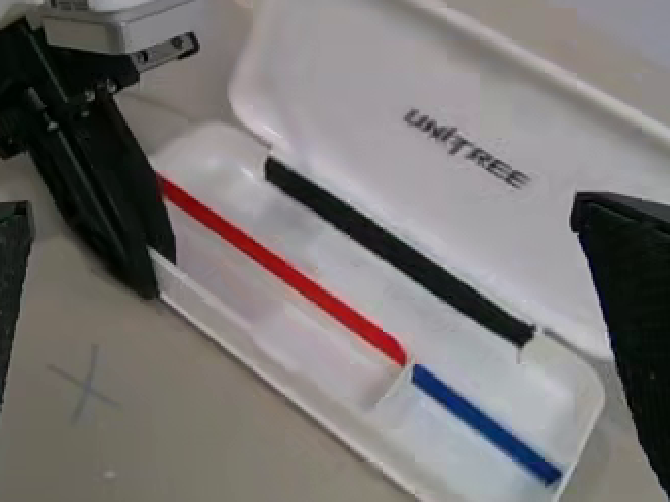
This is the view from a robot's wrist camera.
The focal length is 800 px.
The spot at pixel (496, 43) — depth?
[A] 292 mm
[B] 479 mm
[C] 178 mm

A

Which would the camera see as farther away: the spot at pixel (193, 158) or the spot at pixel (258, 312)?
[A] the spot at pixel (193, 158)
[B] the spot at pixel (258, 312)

A

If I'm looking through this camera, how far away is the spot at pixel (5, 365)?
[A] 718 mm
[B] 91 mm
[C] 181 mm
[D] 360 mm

B

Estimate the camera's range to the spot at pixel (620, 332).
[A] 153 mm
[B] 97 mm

B

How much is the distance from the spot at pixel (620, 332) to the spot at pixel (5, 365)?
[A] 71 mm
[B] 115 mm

A

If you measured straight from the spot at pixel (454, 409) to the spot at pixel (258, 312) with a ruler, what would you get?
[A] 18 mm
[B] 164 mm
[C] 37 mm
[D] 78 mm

D

